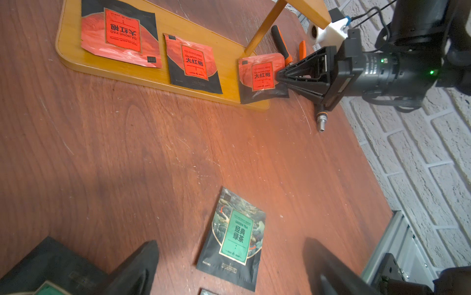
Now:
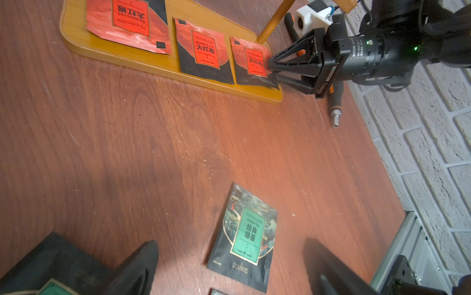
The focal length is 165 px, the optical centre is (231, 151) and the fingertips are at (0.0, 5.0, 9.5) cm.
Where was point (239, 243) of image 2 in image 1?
[228, 244]
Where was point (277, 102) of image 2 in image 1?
[265, 109]
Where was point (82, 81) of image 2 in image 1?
[76, 95]
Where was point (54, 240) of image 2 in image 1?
[49, 244]
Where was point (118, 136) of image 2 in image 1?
[111, 145]
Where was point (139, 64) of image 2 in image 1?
[131, 77]
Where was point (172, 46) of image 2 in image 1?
[162, 60]
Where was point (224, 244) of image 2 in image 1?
[213, 245]
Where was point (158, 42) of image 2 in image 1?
[149, 57]
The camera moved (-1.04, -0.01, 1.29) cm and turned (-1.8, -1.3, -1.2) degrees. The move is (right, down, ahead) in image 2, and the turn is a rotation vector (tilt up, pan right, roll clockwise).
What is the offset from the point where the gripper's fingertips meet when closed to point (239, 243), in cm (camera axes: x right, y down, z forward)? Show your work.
Match in image 1: (228, 244)
Lens distortion: small
With the camera's turn undone = (228, 244) rotated by (1.8, 1.3, 1.2) degrees = (230, 237)
Parallax in x = 230 - 239 = -9 px, too small to triangulate
Depth by eye: about 18.8 cm
Right of the camera: about 0.9 cm
Down from the camera: about 9.7 cm
Offset = (right, down, depth) - fingertips = (0.9, 9.7, 18.8) - (0.0, 5.0, 9.5) = (0.9, 4.7, 9.3) cm
Would the fingertips close on that exact spot? no
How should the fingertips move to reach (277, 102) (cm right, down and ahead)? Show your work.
Match in image 1: (265, 109)
Lens distortion: small
With the camera's turn undone = (265, 109) rotated by (1.8, 1.3, 1.2) degrees = (270, 104)
Parallax in x = 270 - 277 = -7 px, too small to triangulate
Depth by eye: about 29.3 cm
Right of the camera: about 8.2 cm
Down from the camera: about -8.3 cm
Offset = (right, down, depth) - fingertips = (8.2, -8.3, 29.3) - (0.0, 5.0, 9.5) = (8.2, -13.3, 19.8) cm
Would the fingertips close on that exact spot? no
